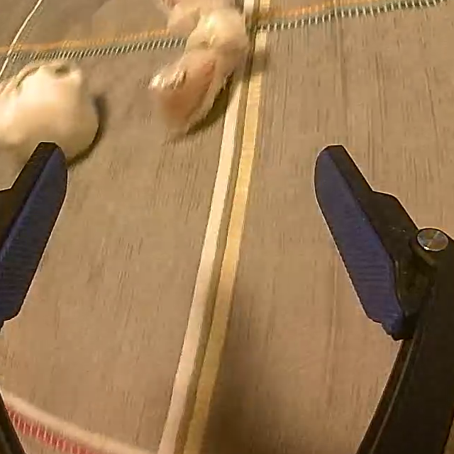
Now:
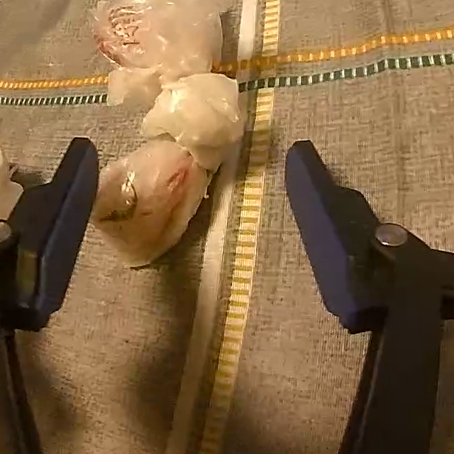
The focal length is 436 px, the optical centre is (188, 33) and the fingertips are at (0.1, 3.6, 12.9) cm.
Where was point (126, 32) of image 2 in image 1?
out of view
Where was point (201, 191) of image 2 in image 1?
[223, 82]
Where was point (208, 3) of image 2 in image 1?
out of view
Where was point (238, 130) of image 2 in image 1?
[245, 53]
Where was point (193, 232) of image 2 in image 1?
[216, 109]
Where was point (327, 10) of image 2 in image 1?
out of view
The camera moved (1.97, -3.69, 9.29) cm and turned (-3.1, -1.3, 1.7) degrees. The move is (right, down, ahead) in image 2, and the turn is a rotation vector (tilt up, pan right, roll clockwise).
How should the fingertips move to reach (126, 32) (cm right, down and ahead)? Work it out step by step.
Match in image 1: out of view, so can't triangulate
Depth ≈ 13.3 cm
Right of the camera = (x − centre x) × depth / focal length = (126 − 188) × 13.3 / 436 = -1.9 cm
Down from the camera = (y − centre y) × depth / focal length = (32 − 33) × 13.3 / 436 = 0.0 cm
Offset = (right, down, depth) − fingertips = (-1.9, 0.0, 13.3) − (0.1, 3.6, 12.9) = (-2.0, -3.6, 0.4) cm
Between the fingers? no
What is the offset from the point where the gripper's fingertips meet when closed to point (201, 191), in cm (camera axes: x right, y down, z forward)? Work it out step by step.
Match in image 1: (223, 82)
Lens distortion: small
With the camera's turn undone = (223, 82) rotated by (3.1, 1.3, -1.7) degrees = (234, 57)
Disparity in y = 57 − 191 = -134 px
Pixels from centre = 57 − 33 = 24 px
Depth = (focal length × move down − pixels from centre × move ahead) / disparity = (436 × (-3.69) − 24 × 9.29) / (-134) = (-1608.84 − 222.96) / (-134) = -1831.8 / (-134) = 13.7 cm
Right of the camera ≈ 0.4 cm
Down from the camera ≈ 5.2 cm
Offset = (right, down, depth) − fingertips = (0.4, 5.2, 13.7) − (0.1, 3.6, 12.9) = (0.3, 1.6, 0.8) cm
Between the fingers? maybe
